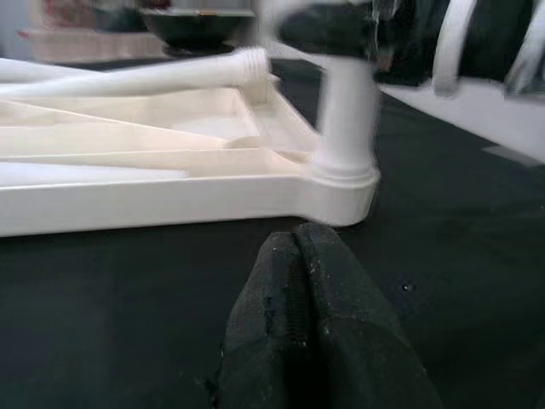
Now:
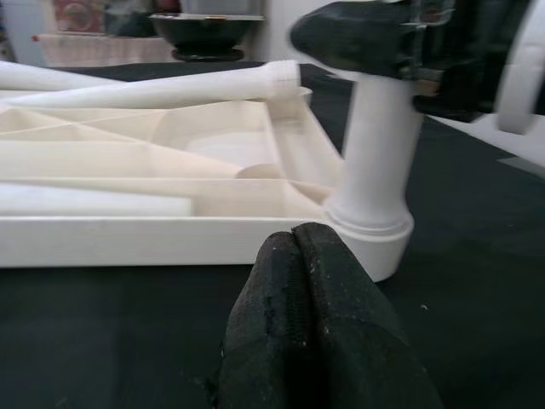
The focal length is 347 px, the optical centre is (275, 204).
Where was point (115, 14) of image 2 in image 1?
[104, 9]
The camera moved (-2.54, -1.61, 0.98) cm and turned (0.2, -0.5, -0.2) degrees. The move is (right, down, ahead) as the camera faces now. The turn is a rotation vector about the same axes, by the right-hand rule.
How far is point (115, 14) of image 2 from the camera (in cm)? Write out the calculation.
Same point in image 1: (104, 9)
Lens distortion: small
With the camera's turn undone = (104, 9) rotated by (-0.2, 0.5, 0.2) degrees = (109, 11)
Shift in x = 109 - 115 = -6 px, too small to triangulate
Depth ≈ 128.0 cm
